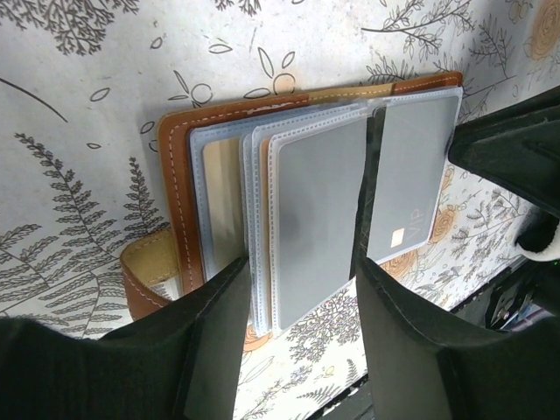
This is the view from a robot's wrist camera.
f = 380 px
the spot at pixel (528, 141) distance from viewpoint	16.8 centimetres.
the spot at pixel (199, 308) distance from viewpoint	9.1 centimetres.
the spot at pixel (290, 147) distance from viewpoint	13.0 centimetres.
the spot at pixel (250, 162) distance from viewpoint	12.8 centimetres.
the spot at pixel (312, 327) distance from viewpoint	21.7 centimetres.
